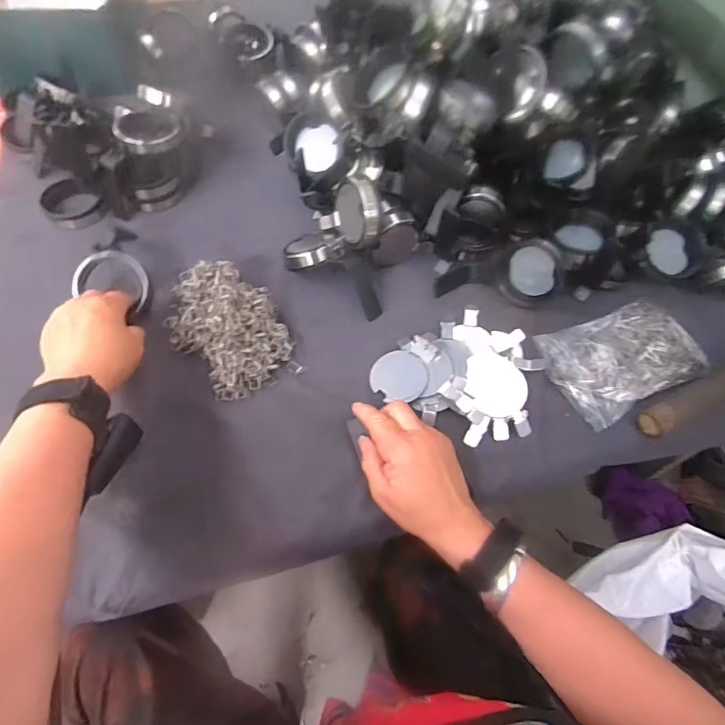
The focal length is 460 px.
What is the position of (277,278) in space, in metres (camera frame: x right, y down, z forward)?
(-0.094, -0.092, 0.525)

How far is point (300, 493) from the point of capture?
1.333ft

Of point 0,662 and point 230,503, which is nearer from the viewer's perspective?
point 0,662

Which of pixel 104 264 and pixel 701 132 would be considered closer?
pixel 104 264

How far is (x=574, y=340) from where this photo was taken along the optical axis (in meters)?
0.480

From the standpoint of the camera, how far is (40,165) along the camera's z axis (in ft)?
2.017

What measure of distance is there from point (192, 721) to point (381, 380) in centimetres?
35.2

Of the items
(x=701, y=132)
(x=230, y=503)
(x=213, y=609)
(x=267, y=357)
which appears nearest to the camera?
(x=230, y=503)

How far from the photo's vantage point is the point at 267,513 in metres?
0.396

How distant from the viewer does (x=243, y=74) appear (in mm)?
680

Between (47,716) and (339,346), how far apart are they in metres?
0.354

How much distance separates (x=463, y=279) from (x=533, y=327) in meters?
0.094

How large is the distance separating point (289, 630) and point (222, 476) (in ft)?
1.615

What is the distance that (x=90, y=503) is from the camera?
1.260 feet

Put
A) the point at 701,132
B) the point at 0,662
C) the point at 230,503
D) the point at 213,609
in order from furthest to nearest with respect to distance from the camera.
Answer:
the point at 213,609
the point at 701,132
the point at 230,503
the point at 0,662

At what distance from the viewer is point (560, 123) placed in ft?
1.726

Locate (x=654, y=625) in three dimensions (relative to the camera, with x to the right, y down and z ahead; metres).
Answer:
(0.394, 0.356, 0.599)

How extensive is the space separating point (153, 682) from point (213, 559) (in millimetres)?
137

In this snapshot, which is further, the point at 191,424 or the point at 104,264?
the point at 104,264

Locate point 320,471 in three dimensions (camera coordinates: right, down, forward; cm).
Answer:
(-3.8, 10.0, 41.5)

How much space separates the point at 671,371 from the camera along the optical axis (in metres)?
0.461

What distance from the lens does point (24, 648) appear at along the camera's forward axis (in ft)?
0.765

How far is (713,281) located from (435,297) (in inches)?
12.06
